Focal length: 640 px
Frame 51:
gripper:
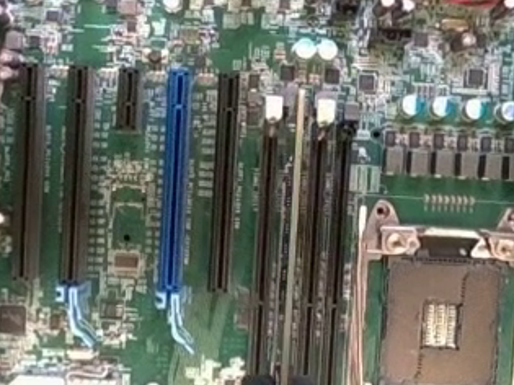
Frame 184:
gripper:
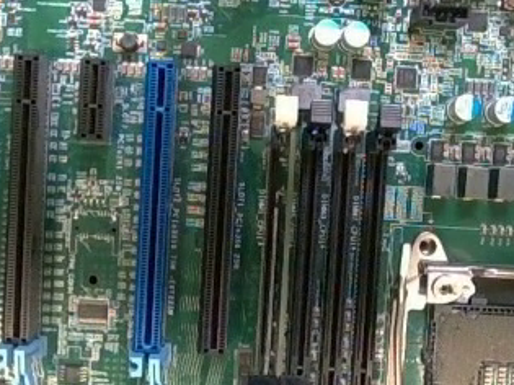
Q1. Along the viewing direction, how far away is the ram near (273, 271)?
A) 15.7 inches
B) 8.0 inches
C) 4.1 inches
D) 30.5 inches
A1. B

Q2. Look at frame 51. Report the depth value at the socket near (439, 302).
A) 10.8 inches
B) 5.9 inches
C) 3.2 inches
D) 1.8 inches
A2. A

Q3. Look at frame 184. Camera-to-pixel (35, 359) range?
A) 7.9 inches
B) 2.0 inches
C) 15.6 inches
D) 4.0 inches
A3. A

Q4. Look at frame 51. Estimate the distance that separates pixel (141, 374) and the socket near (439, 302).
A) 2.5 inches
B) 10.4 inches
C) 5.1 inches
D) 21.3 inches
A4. C

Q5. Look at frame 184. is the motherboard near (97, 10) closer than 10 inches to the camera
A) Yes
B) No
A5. A

